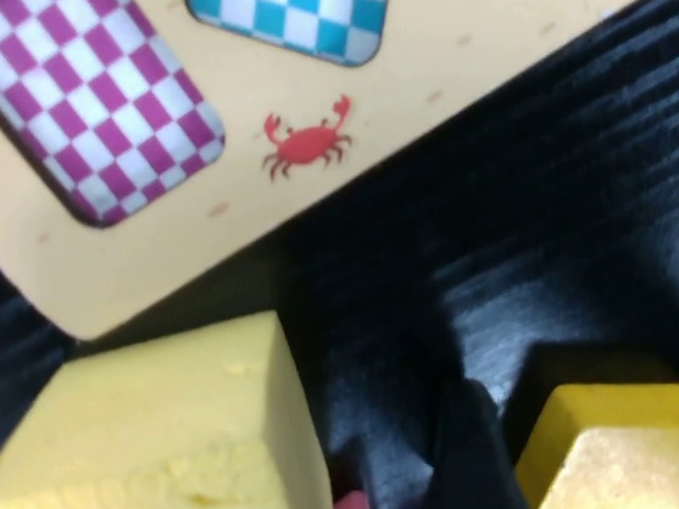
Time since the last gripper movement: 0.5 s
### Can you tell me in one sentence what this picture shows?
A close-up of a beige board with checkered patches and a small printed animal, next to yellow blocks on a dark, ridged surface.

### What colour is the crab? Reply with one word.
Red

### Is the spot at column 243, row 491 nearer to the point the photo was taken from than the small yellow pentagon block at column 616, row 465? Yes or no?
Yes.

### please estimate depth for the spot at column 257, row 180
103 millimeters.

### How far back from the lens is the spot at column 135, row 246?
105 millimeters.

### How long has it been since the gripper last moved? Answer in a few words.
0.5 s

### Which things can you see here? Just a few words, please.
Printed beige board, yellow blocks, dark ridged surface

